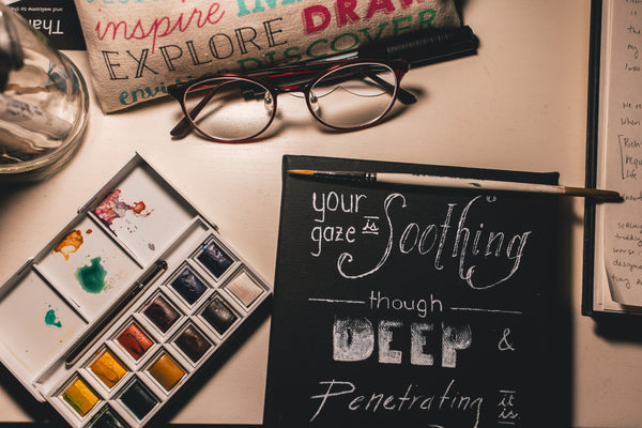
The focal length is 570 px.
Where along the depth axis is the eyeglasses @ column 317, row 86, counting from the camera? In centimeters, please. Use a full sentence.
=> The depth of the eyeglasses @ column 317, row 86 is 33.3 centimeters.
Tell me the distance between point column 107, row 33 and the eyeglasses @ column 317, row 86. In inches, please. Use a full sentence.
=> The distance of point column 107, row 33 from the eyeglasses @ column 317, row 86 is about 4.6 inches.
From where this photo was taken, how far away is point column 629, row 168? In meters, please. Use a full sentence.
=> The estimated depth of point column 629, row 168 from the camera is 0.326 meters.
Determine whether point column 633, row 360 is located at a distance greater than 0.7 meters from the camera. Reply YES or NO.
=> NO
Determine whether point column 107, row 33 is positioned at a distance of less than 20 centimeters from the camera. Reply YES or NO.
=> NO
